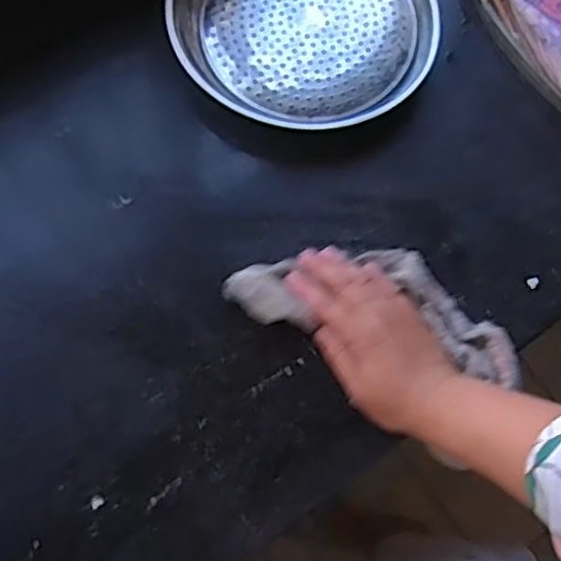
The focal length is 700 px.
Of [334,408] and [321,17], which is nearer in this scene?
[334,408]

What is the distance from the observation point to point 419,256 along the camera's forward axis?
55.8cm

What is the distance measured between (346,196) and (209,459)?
0.235 m

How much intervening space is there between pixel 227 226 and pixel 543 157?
10.78 inches

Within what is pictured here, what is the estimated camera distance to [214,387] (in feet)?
1.751

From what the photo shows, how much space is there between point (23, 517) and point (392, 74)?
45.1 cm

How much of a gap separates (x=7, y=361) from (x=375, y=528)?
850 mm

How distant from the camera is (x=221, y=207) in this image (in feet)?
1.874

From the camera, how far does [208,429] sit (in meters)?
0.525

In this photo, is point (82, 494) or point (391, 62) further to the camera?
point (391, 62)

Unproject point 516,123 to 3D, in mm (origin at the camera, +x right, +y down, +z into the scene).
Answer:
(203, -136, 593)

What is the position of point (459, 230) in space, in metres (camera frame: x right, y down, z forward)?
(0.148, -0.042, 0.574)

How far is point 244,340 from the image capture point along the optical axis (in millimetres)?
545

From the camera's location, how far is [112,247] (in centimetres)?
55.3

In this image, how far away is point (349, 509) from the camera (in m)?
1.216

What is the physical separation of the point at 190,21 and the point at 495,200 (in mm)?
299

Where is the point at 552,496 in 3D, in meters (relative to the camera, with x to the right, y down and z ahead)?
(0.158, 0.126, 0.408)

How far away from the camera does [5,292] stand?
54.2 centimetres

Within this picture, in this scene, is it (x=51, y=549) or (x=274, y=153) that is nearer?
(x=51, y=549)

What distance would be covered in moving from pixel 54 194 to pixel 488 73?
385 mm

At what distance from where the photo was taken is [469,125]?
0.596 m
